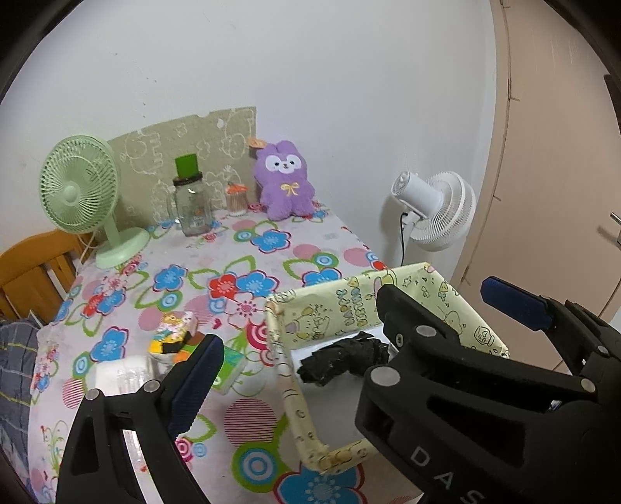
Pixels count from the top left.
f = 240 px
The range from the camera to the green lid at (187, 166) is 429 mm.
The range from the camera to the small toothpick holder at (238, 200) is 565 mm.
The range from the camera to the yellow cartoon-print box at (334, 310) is 247 mm.
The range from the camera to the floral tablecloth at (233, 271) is 407 mm.
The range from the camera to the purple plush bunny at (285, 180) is 538 mm.
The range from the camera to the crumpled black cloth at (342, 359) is 228 mm.
